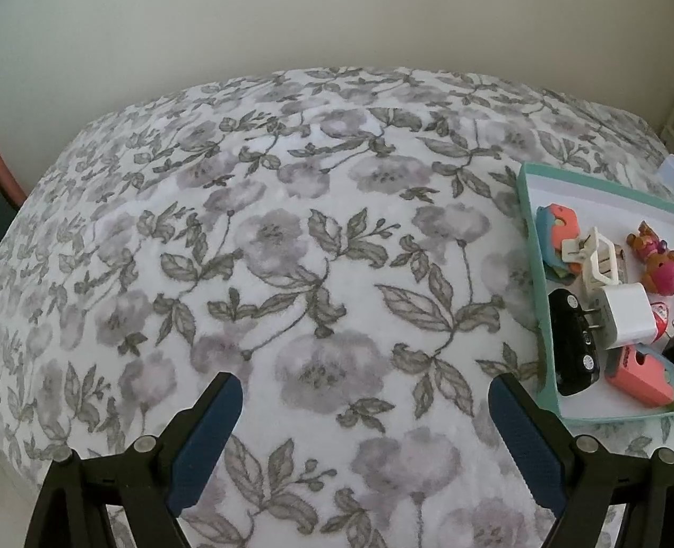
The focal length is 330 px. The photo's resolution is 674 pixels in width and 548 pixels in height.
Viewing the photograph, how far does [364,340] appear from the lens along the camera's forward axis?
0.733 feet

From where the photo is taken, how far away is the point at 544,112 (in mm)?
358

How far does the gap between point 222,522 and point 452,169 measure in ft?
1.188

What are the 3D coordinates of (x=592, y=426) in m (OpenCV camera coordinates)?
(0.179, 0.107, 0.159)

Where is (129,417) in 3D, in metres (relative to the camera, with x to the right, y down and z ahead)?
(-0.173, 0.113, 0.209)

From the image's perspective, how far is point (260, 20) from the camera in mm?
444

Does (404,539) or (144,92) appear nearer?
(404,539)

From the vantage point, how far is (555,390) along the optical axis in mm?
154

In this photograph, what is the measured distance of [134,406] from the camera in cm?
21.3

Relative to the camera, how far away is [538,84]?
1.410ft

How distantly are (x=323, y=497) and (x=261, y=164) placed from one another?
32.2 centimetres

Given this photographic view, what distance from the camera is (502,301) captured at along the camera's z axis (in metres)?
0.224

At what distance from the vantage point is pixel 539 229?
0.768 ft

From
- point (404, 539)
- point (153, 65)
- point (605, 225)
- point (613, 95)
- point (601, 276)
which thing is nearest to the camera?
point (404, 539)

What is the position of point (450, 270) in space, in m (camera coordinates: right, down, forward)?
(0.088, -0.003, 0.244)

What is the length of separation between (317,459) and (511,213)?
0.260 meters

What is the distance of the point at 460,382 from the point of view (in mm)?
197

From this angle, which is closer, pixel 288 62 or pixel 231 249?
pixel 231 249

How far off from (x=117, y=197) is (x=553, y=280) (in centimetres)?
51.5

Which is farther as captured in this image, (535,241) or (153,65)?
(153,65)

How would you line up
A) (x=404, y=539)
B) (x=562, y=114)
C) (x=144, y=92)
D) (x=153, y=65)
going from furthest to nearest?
(x=144, y=92)
(x=153, y=65)
(x=562, y=114)
(x=404, y=539)

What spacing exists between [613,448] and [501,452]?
9.6cm

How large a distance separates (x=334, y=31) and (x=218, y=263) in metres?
0.451
